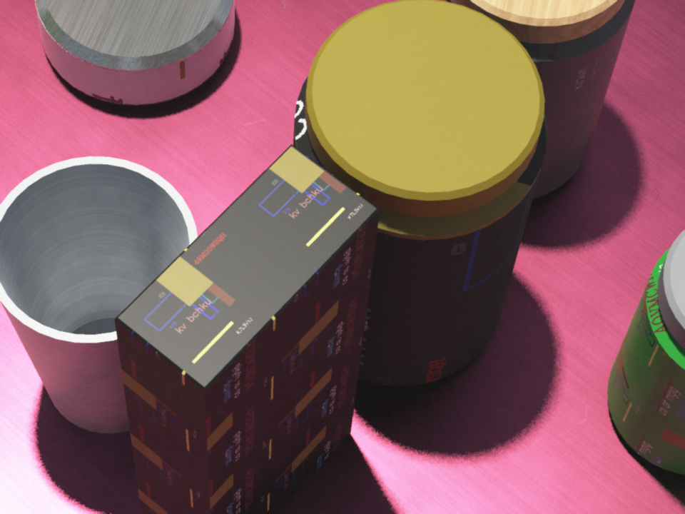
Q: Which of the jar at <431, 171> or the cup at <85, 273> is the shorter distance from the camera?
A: the jar
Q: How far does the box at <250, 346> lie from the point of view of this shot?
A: 55.6 cm
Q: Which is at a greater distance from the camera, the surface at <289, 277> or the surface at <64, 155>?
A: the surface at <64, 155>
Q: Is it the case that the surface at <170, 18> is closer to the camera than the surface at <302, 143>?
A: nope
